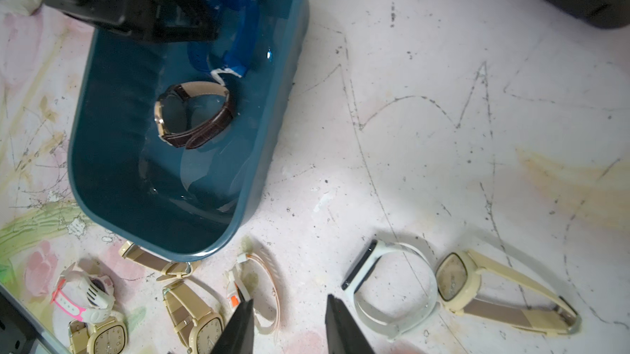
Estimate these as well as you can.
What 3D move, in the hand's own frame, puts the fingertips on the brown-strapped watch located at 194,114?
Left: 0.095 m; up: 0.035 m; forward: 0.175 m
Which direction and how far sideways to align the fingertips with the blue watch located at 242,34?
Left: 0.040 m
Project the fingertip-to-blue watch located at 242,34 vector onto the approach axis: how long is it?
0.164 m
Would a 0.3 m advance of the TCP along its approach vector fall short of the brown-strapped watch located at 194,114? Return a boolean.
False
